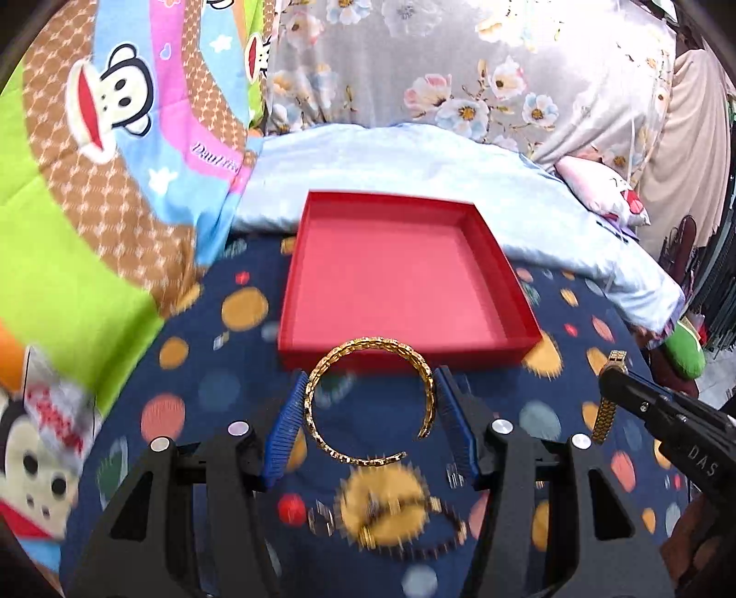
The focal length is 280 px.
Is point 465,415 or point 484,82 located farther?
point 484,82

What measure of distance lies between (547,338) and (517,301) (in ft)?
0.268

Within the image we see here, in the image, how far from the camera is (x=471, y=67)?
74.4 cm

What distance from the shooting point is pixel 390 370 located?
9.58 inches

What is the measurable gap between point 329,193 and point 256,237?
0.141 metres

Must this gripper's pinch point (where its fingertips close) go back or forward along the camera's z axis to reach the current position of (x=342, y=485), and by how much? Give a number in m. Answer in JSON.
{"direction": "forward", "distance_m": 0.040}

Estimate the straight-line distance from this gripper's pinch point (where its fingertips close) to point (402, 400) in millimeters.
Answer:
116

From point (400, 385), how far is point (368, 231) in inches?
8.87

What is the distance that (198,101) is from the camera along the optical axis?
424 mm

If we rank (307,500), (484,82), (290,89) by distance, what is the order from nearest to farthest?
(307,500)
(484,82)
(290,89)

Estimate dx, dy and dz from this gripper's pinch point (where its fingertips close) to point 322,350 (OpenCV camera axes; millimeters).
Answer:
(-35, 4, 80)

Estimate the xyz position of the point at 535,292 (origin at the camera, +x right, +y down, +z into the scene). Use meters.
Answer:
(0.253, -0.010, 0.375)

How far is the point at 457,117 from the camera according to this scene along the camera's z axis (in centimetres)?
93.0

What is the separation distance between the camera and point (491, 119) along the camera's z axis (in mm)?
902

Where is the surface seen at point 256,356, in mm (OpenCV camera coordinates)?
(-106, 54, 250)

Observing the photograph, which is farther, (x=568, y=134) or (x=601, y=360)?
(x=568, y=134)

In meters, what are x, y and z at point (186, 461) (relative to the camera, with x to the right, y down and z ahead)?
(-0.055, 0.049, 0.062)

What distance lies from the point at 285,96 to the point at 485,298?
1081 mm

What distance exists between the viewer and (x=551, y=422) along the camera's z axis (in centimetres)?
21.5

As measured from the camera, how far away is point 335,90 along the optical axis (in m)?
0.876

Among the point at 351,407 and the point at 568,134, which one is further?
the point at 568,134

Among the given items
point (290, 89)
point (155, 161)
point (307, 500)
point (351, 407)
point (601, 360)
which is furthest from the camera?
point (290, 89)

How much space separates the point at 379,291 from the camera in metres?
0.317

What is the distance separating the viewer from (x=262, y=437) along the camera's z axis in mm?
75

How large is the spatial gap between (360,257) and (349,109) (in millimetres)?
924

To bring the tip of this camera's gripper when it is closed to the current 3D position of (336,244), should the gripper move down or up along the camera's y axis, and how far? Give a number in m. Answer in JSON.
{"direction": "up", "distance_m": 0.105}

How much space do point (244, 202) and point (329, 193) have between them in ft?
0.542
